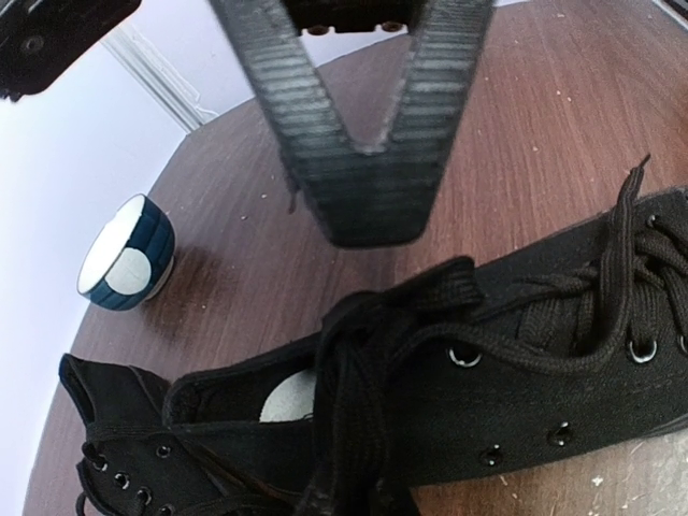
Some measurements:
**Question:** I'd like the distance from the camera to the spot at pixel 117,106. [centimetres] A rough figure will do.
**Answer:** 49cm

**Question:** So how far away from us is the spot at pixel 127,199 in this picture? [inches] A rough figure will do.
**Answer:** 20in

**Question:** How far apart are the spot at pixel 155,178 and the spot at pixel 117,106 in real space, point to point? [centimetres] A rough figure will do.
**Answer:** 15cm

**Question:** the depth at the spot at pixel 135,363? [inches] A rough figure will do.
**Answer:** 11in

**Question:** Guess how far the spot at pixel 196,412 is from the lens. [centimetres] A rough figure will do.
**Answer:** 11cm

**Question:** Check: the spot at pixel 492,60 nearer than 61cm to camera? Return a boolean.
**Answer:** true

